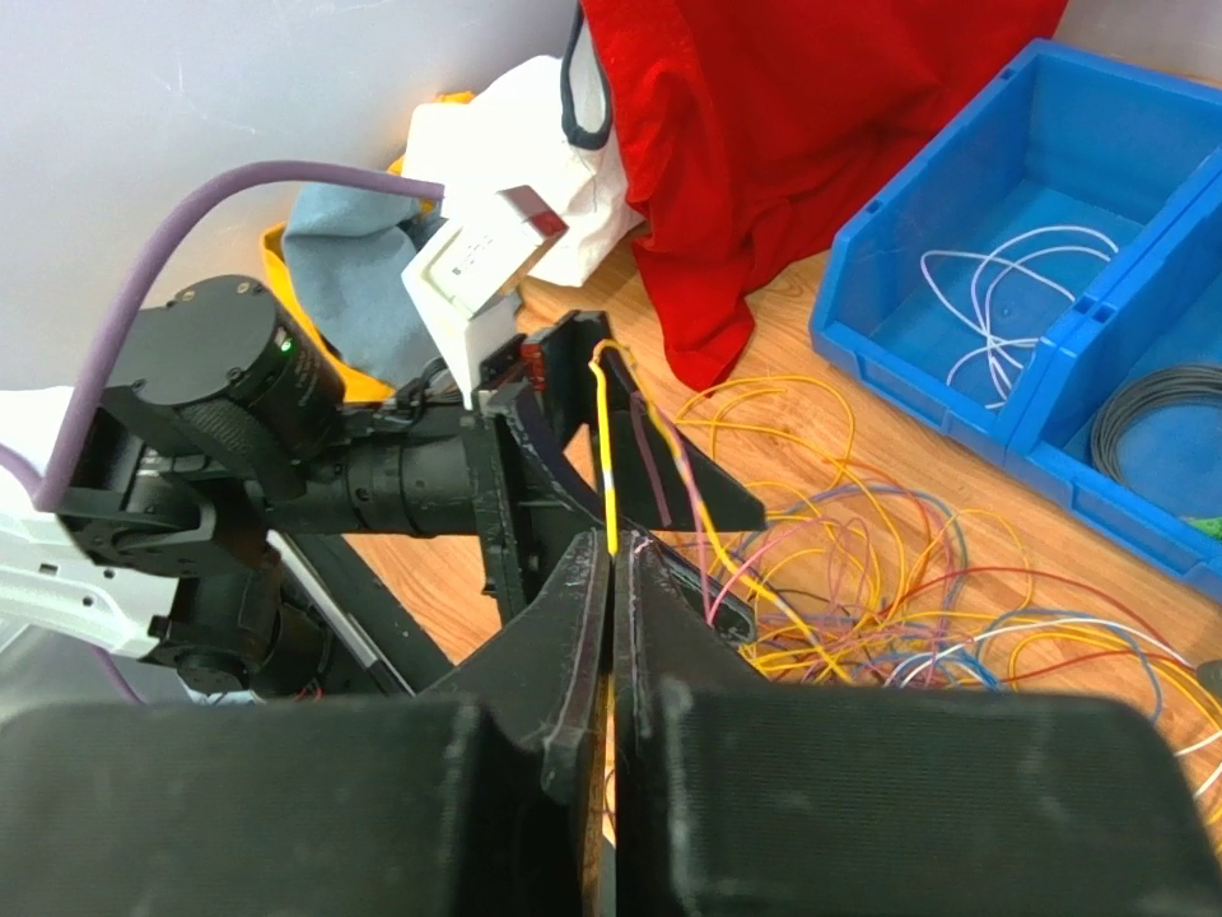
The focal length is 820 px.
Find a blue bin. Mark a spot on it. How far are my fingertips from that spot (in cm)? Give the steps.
Where the fingertips would meet: at (606, 550), depth: about 14.9 cm
Blue bin: at (1092, 142), depth: about 55.4 cm
Ahead = object depth - fingertip depth = 55.4 - 14.9 = 40.5 cm
Right of the fingertips: about 33.0 cm
Down from the fingertips: about -23.1 cm
Total distance = sqrt(ahead^2 + right^2 + down^2) = sqrt(40.5^2 + 33.0^2 + (-23.1)^2) = 57.1 cm
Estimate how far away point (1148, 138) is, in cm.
52.2
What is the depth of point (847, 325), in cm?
56.9
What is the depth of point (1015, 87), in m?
0.539
